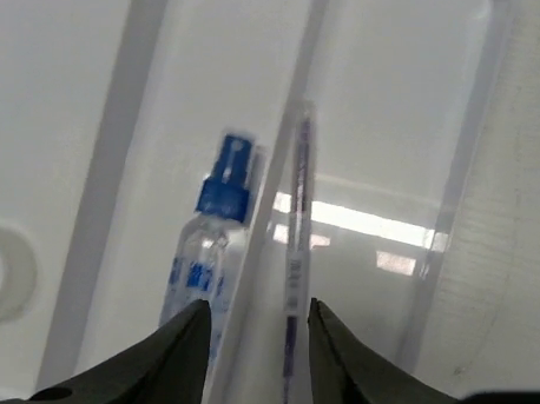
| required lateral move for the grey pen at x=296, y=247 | right |
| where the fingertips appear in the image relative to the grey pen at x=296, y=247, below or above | below |
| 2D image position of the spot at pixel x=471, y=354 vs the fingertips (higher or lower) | lower |
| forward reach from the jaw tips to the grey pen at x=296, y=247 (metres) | 0.063 |
